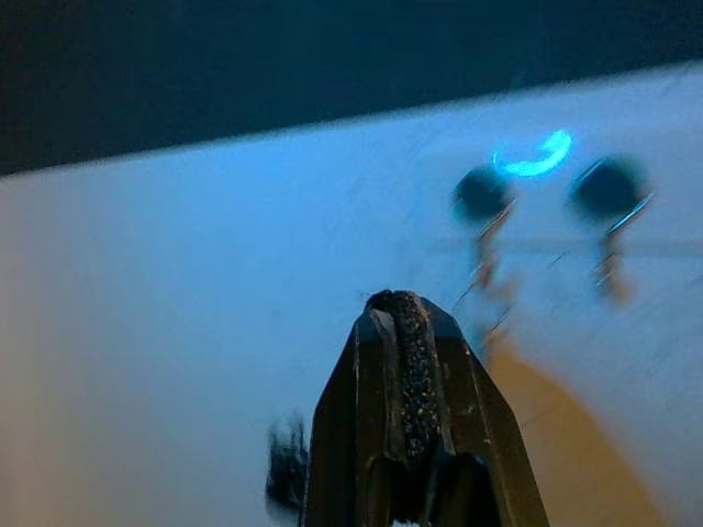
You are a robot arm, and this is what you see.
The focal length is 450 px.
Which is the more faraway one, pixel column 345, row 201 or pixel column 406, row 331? pixel column 345, row 201
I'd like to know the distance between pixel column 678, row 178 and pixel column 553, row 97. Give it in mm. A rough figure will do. 43 millimeters
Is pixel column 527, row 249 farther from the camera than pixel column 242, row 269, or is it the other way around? pixel column 242, row 269
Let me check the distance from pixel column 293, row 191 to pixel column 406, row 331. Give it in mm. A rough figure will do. 131 millimeters
